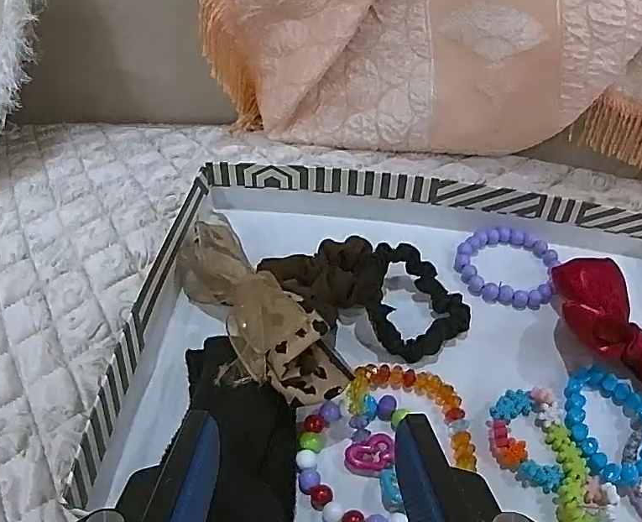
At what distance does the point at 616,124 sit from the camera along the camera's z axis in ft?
1.153

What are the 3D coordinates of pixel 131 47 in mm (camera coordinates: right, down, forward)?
(-172, -201, 430)

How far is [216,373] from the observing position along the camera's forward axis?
0.667ft

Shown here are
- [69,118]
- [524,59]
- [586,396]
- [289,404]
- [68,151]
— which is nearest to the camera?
[289,404]

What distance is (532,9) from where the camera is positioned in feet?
1.041

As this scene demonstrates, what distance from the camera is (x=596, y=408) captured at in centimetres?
23.6

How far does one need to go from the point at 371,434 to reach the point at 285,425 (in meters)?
0.042

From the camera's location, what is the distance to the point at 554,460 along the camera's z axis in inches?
8.50

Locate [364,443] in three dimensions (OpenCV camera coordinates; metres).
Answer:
(0.019, 0.079, 0.216)

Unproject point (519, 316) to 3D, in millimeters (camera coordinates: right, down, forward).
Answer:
(112, 30, 278)

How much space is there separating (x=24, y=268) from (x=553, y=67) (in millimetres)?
394

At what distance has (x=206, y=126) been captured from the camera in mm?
454

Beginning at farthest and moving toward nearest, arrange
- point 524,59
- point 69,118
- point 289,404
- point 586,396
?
point 69,118, point 524,59, point 586,396, point 289,404

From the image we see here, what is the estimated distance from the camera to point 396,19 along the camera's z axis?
359 millimetres

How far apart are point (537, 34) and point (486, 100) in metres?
0.065

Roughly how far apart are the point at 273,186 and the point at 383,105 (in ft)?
0.403

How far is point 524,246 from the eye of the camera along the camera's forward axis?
31.8 centimetres

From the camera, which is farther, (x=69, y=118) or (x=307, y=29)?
(x=69, y=118)

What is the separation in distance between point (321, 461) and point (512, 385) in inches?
4.14

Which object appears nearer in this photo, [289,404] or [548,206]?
[289,404]

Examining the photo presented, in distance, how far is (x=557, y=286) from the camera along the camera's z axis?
27.8 centimetres

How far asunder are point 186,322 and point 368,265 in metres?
0.103

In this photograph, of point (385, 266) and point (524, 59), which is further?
point (524, 59)
